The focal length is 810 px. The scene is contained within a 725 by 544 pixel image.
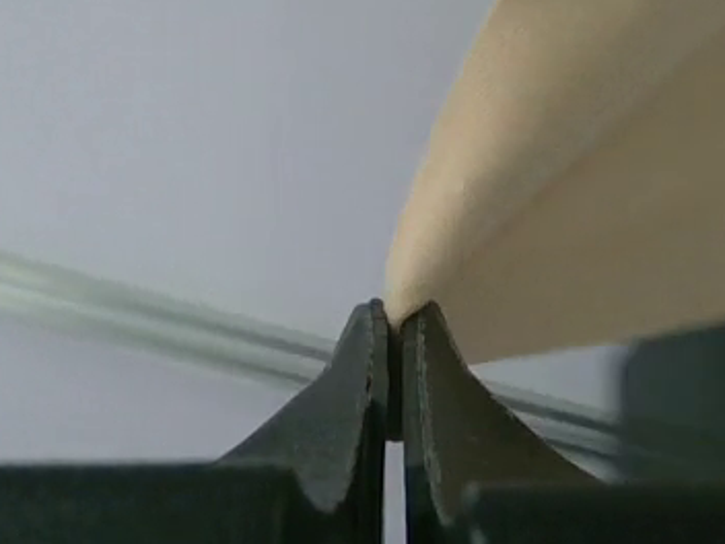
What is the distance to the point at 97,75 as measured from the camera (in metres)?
0.45

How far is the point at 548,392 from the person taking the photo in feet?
1.94

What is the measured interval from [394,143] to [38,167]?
219 mm

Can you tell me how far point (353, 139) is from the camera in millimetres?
450

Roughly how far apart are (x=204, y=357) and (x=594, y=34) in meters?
0.45

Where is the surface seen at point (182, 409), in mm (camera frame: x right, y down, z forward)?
(-124, 94, 573)

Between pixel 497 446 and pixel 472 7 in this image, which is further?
pixel 472 7

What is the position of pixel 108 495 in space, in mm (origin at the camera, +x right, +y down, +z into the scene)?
(-11, 9, 35)

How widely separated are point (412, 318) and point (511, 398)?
0.48m

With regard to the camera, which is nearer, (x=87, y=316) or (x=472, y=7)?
(x=472, y=7)

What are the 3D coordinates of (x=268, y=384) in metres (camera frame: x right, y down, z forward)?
(-0.065, 0.077, 0.573)

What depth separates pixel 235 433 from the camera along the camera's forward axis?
577 mm

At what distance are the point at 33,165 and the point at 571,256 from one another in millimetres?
403

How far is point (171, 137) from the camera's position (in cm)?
46.5

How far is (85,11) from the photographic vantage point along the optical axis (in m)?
0.43

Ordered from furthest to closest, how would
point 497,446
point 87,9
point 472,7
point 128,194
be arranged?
point 128,194 > point 87,9 > point 472,7 > point 497,446

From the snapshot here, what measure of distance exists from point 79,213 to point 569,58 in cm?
41.9

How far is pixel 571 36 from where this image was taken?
0.515 feet

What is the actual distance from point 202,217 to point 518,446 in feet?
1.44

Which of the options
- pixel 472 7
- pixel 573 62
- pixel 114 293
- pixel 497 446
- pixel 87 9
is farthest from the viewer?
pixel 114 293

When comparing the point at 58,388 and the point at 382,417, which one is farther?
the point at 58,388

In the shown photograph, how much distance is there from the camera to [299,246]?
1.681 ft

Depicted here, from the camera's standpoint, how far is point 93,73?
44.8 centimetres
